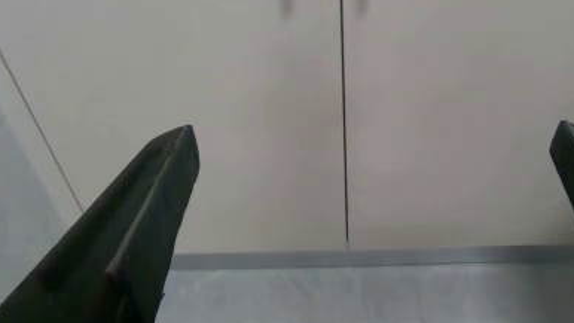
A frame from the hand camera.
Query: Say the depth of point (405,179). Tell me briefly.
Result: Roughly 69.2 cm.
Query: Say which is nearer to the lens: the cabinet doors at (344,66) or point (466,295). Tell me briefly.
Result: The cabinet doors at (344,66) is closer to the camera.
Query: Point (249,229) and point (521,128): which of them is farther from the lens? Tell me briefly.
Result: It would be point (249,229).
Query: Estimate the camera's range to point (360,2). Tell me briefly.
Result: Maybe 53.0 cm.
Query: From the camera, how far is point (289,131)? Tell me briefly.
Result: Looks like 65.1 cm.
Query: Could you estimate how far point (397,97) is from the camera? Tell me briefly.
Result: Around 60.3 cm.
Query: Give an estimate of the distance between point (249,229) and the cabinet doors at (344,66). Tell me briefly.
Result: Roughly 32.2 cm in a straight line.
